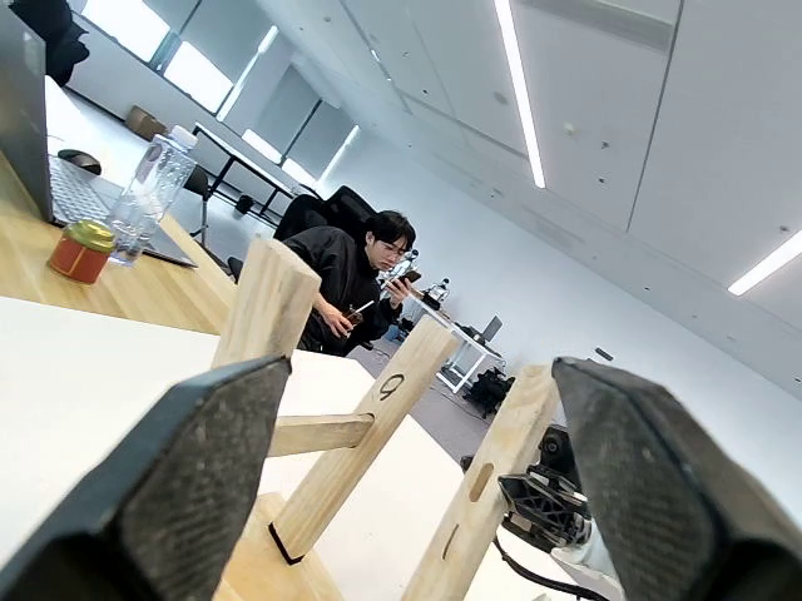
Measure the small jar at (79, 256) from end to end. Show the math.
Real size ≈ 7.9 cm
Edges: (69, 277), (97, 221)
Size in the image = √((97 − 69)² + (277 − 221)²) = 63 px
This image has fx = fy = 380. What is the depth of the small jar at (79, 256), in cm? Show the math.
Distance from the camera = focal length × real size / size in the image = 380 × 7.9 / 63 = 47.7 cm
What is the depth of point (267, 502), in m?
0.352
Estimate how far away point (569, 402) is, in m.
0.086
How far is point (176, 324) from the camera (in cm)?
52.9
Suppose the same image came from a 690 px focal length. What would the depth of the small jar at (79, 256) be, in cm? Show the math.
Distance from the camera = focal length × real size / size in the image = 690 × 7.9 / 63 = 86.5 cm
